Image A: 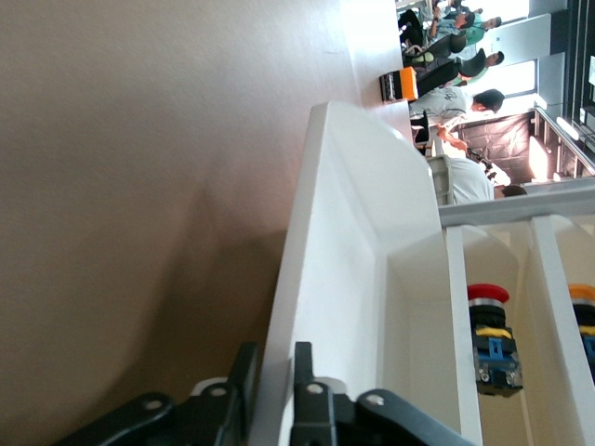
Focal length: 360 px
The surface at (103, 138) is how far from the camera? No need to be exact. 18 centimeters
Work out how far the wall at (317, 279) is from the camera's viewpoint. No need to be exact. 21 centimeters
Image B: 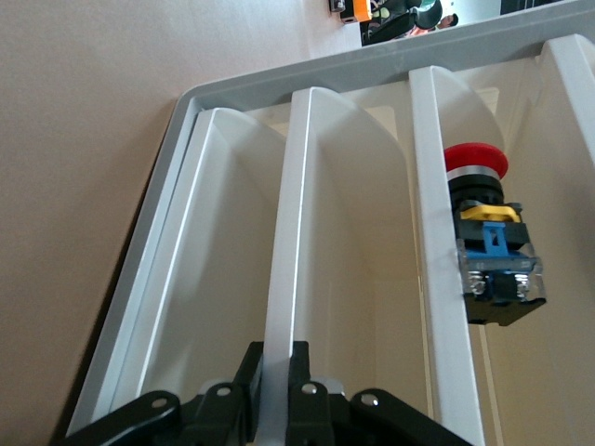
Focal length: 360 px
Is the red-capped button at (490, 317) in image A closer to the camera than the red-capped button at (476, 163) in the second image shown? no
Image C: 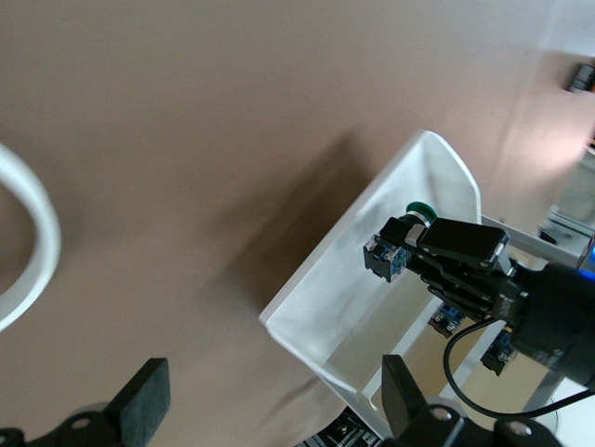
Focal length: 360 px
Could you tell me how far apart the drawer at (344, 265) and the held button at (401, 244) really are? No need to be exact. 8 centimeters
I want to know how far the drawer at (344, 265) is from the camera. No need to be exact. 41 centimeters
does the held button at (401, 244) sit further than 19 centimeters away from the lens yes
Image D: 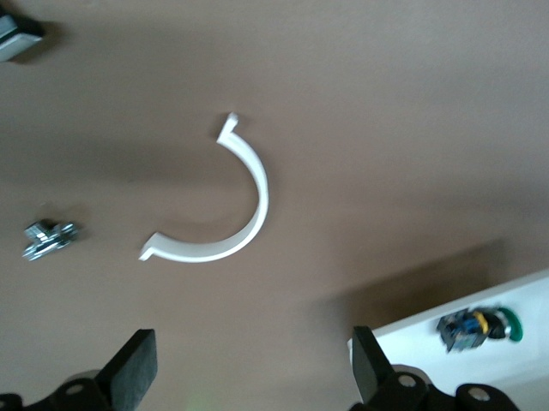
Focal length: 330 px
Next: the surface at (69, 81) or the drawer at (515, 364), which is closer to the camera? the surface at (69, 81)
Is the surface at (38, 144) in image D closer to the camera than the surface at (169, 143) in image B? no
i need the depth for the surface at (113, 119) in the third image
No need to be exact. 25 centimeters
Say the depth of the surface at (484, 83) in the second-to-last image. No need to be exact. 59 centimeters
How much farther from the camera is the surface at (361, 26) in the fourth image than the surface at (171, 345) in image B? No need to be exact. 12 centimeters
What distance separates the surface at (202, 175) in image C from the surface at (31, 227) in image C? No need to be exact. 13 centimeters
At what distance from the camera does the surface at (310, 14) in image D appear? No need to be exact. 29 centimeters
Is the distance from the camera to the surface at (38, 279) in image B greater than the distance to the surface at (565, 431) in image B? no
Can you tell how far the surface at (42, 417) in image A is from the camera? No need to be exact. 14 centimeters
